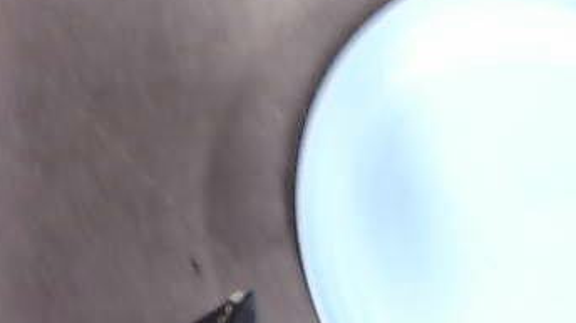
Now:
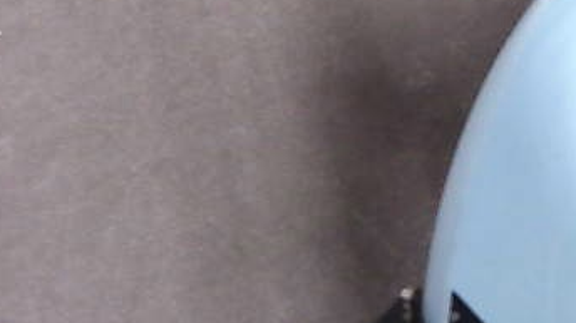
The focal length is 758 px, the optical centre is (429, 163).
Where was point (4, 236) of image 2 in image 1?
out of view
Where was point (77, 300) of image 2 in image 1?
out of view
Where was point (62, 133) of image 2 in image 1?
out of view
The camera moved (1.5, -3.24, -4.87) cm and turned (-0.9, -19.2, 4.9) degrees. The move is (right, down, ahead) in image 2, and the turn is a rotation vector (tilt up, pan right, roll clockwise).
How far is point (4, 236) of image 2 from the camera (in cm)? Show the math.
Match in image 1: out of view, so can't triangulate
Estimated depth: about 34.6 cm
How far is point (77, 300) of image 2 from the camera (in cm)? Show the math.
Match in image 1: out of view, so can't triangulate
Estimated depth: about 33.6 cm
